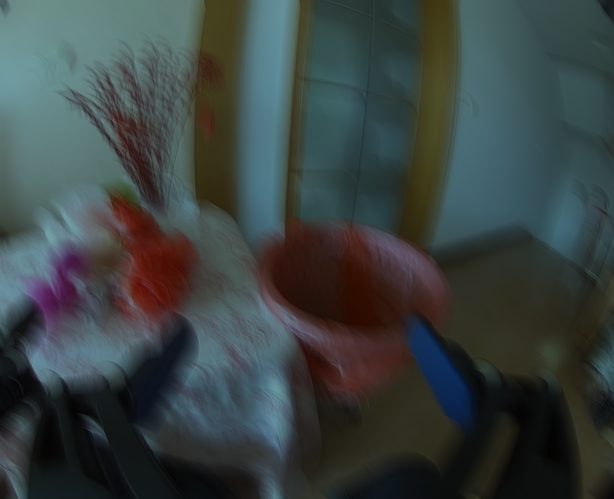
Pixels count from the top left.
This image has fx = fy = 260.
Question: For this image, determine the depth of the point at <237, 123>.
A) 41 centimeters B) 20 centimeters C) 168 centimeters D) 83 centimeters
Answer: D

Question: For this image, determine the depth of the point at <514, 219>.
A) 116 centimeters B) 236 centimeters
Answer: B

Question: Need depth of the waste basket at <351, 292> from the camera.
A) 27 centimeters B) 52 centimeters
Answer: B

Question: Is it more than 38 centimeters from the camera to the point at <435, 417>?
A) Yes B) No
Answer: A

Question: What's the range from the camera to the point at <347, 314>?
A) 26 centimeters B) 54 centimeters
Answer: B

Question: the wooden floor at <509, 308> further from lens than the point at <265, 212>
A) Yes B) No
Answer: A

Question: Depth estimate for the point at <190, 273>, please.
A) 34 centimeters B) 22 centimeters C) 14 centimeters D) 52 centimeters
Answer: A

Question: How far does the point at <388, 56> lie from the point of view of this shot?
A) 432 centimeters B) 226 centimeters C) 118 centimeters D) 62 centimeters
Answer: C

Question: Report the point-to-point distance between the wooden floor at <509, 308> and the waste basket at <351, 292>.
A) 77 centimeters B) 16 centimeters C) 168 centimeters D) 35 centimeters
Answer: C

